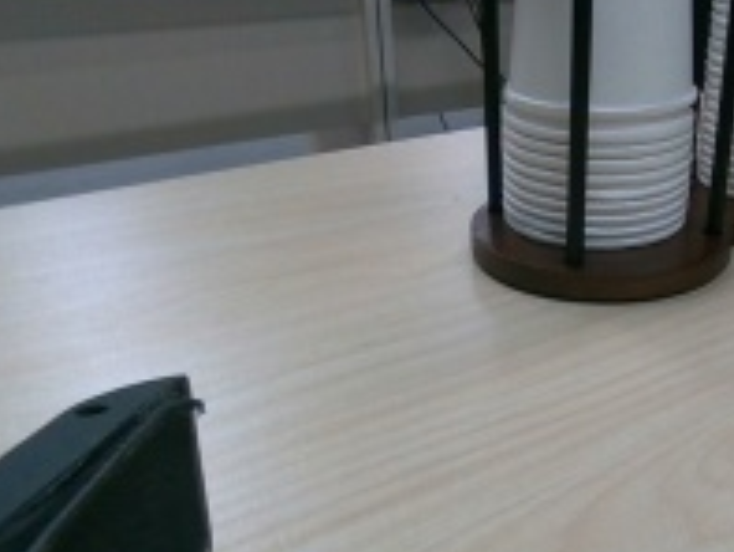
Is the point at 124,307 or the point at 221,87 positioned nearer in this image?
the point at 124,307

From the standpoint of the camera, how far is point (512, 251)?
30.1cm

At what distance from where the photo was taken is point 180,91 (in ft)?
5.241

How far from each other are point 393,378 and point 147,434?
0.169 meters

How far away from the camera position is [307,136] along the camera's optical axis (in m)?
1.747

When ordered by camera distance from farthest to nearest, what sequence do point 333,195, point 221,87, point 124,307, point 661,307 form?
point 221,87 → point 333,195 → point 124,307 → point 661,307

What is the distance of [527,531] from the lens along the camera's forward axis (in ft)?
0.589

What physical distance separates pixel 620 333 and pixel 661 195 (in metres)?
0.063

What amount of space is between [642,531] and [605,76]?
162mm

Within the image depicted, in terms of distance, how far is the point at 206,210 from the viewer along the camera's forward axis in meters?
0.395

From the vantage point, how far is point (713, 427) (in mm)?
208

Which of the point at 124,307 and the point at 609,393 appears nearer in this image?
the point at 609,393

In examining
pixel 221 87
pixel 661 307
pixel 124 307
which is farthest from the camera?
pixel 221 87

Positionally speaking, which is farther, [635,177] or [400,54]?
[400,54]

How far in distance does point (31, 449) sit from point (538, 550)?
12.6 cm

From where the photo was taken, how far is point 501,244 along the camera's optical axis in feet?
1.007

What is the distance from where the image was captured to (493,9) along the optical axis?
12.18 inches

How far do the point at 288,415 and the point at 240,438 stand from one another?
0.015m

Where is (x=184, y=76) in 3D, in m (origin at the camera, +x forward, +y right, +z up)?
(1.590, -0.316, 0.357)

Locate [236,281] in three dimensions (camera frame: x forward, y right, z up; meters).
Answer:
(0.319, -0.046, -0.003)

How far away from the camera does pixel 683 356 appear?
0.244 m

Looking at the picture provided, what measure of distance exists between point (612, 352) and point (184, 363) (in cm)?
13.4

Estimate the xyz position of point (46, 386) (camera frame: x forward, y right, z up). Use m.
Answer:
(0.258, -0.092, -0.033)
